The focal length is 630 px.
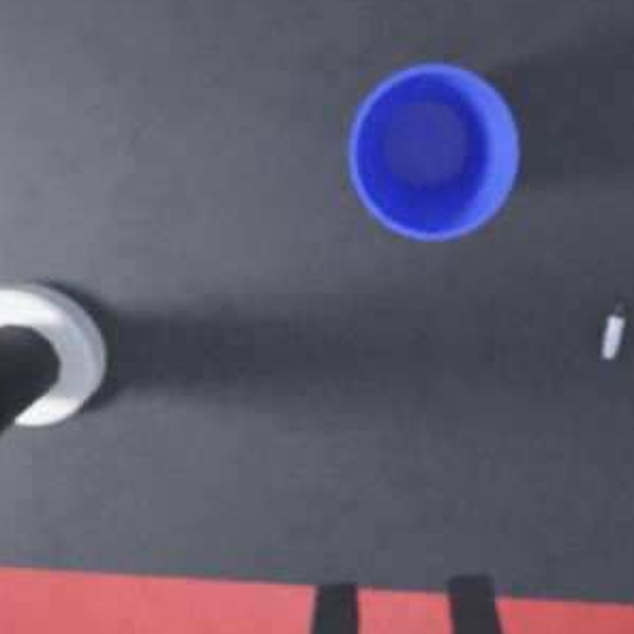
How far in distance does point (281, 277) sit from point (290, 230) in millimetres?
31

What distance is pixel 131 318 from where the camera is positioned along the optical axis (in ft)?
1.399

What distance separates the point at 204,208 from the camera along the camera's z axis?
39.7 cm

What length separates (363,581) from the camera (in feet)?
1.562

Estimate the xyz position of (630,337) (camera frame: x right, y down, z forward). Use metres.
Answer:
(0.207, 0.013, 0.390)

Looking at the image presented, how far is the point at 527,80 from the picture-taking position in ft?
1.147

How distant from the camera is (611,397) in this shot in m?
0.405

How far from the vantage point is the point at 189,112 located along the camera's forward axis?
14.96 inches

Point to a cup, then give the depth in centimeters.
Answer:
(433, 153), 36.5 centimeters

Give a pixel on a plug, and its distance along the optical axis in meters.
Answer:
(613, 330), 0.381 meters

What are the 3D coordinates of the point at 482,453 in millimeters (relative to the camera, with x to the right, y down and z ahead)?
(118, 96, 430)

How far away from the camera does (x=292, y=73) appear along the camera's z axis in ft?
1.200

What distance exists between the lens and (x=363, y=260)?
396mm
